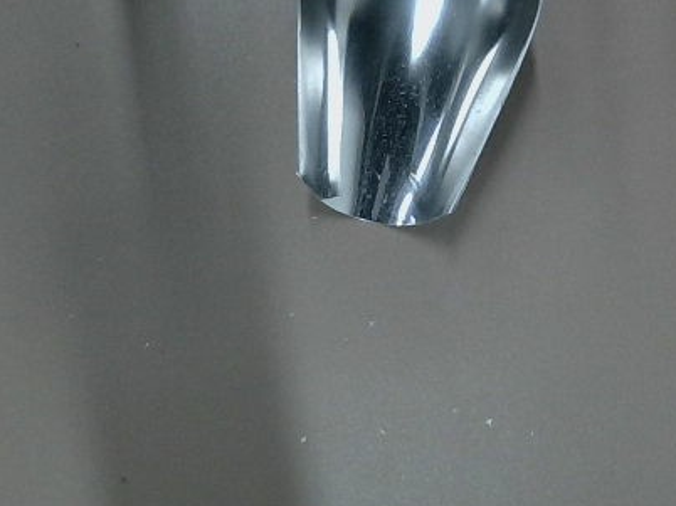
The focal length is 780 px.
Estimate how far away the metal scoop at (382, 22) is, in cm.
32.3
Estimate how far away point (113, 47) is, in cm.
35.1
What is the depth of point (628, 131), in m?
0.351
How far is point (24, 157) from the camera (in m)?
0.352
